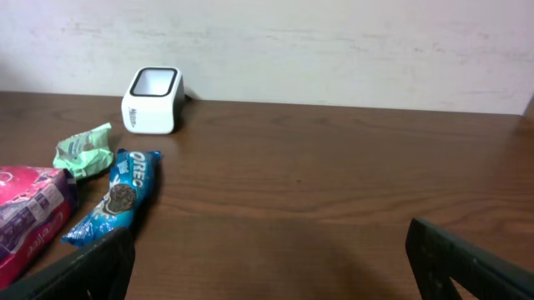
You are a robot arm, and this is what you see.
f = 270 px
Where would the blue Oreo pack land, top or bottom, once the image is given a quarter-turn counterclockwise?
bottom

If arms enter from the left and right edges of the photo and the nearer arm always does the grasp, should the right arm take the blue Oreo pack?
no

